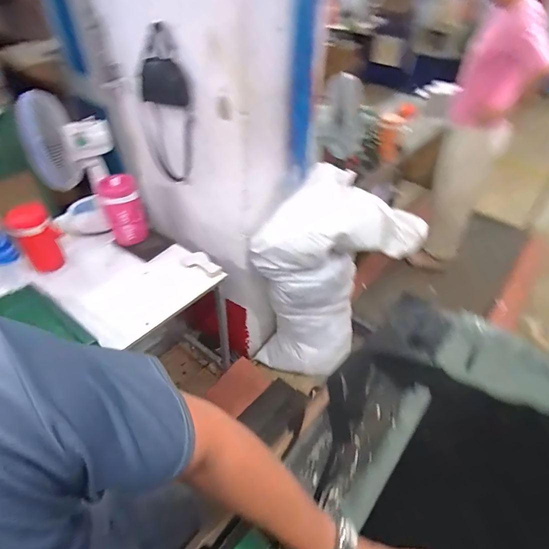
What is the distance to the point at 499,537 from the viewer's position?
0.54 meters

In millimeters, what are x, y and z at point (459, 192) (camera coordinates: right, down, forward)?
(965, -428, 1937)

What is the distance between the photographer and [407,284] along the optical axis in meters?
2.27

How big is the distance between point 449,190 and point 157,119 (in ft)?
4.88

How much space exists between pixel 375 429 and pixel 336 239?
27.46 inches

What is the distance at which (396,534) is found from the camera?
1.916ft

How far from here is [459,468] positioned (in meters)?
0.61

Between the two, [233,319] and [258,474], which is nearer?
[258,474]

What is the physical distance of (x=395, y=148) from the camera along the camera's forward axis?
2.26m

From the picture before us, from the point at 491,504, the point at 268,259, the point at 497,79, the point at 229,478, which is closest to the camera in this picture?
the point at 229,478

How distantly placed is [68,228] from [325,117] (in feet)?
3.93

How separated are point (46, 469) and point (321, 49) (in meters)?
1.45

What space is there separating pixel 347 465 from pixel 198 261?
971mm

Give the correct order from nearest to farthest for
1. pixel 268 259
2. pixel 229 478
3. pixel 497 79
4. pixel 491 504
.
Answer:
pixel 229 478, pixel 491 504, pixel 268 259, pixel 497 79

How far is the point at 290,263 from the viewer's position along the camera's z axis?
141.0 centimetres

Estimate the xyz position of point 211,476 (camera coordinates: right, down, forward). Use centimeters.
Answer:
(-6.7, 21.4, 39.5)

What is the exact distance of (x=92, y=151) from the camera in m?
1.44

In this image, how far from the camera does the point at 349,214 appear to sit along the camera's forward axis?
132.9 centimetres

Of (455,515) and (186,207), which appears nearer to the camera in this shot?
(455,515)

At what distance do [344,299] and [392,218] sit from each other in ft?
1.64

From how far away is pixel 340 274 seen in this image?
4.868 feet

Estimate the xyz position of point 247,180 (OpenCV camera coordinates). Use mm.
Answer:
(-98, -345, 1362)
